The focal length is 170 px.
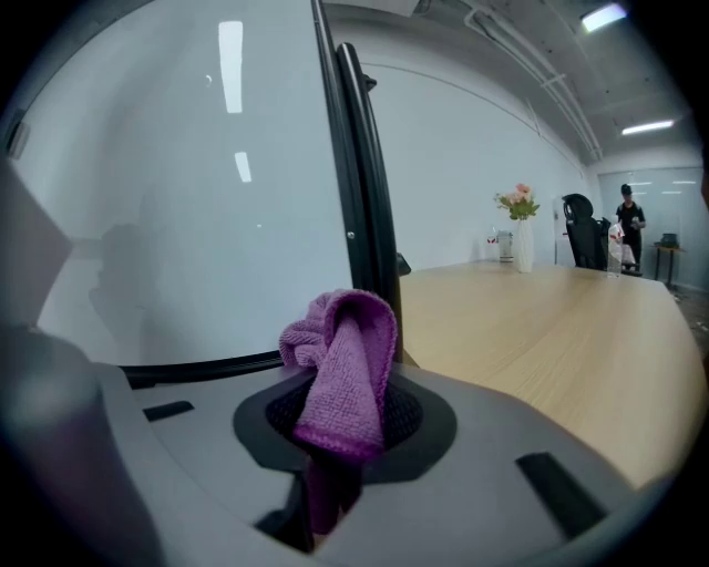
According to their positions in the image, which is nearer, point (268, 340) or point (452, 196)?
point (268, 340)

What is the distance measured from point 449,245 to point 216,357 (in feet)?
3.388

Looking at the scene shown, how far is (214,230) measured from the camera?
0.332ft

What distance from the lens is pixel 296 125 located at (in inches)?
4.24

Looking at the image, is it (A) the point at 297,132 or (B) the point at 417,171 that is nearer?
(A) the point at 297,132

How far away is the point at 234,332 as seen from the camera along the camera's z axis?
113 millimetres

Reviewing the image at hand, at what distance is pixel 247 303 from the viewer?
0.375 feet

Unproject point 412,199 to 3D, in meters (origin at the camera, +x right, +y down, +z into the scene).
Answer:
(0.326, -0.417, 0.840)

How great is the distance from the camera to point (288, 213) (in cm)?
11.7

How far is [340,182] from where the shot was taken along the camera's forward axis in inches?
4.88

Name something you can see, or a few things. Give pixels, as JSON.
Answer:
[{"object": "purple cloth", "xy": [343, 372]}]

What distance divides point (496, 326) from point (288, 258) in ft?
1.214

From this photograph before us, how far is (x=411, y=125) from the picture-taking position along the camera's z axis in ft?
2.716

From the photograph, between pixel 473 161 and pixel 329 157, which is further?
pixel 473 161

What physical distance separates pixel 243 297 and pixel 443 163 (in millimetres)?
1222

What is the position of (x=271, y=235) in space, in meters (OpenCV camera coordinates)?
(-0.059, -0.030, 0.114)

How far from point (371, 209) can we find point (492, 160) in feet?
5.203

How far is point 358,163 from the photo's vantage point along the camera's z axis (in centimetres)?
12.5
